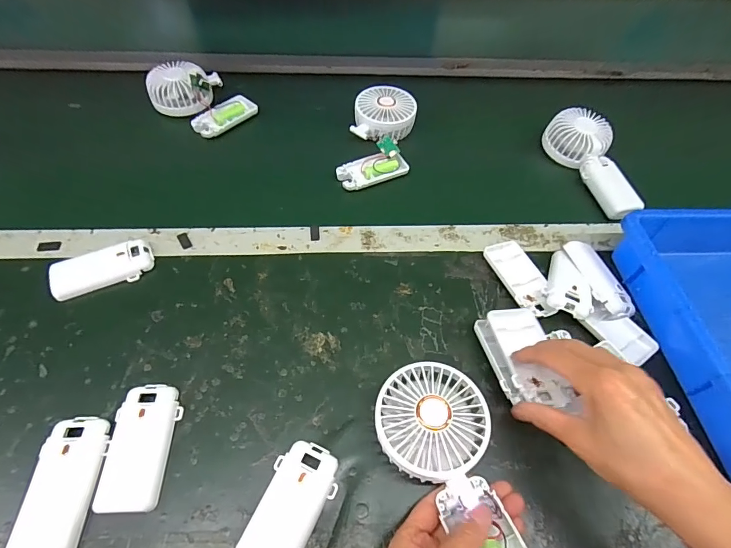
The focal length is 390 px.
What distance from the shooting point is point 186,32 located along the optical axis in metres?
1.060

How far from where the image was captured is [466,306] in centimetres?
41.2

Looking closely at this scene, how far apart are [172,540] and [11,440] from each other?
0.164 m

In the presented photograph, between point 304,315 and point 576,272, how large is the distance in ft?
0.966

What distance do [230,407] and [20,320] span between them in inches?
9.07

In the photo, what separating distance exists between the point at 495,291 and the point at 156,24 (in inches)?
45.88

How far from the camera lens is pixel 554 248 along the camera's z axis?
1.510 feet

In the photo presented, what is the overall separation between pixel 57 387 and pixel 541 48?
5.540ft

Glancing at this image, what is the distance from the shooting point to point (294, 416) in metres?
0.338

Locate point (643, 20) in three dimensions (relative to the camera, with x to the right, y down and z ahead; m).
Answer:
(0.903, -0.822, 1.272)

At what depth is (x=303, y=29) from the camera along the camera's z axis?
1060 millimetres

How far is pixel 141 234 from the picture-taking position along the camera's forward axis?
44.4 cm

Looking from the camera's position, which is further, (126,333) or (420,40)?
(420,40)

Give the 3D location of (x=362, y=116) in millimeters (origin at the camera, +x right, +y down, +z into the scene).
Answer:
(-5, -226, 564)

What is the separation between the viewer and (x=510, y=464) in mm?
324

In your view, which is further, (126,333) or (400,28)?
(400,28)

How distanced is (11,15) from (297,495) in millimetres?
1427

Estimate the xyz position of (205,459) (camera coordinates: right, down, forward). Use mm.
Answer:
(-129, 149, 315)

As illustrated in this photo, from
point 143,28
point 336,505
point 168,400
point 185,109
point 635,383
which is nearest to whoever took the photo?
point 635,383

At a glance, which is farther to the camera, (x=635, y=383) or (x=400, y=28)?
(x=400, y=28)

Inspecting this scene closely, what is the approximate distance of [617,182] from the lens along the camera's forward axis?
21.07 inches

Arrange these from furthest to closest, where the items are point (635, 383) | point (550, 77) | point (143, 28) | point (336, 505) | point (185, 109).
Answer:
1. point (143, 28)
2. point (550, 77)
3. point (185, 109)
4. point (336, 505)
5. point (635, 383)

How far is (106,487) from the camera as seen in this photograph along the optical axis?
0.971ft
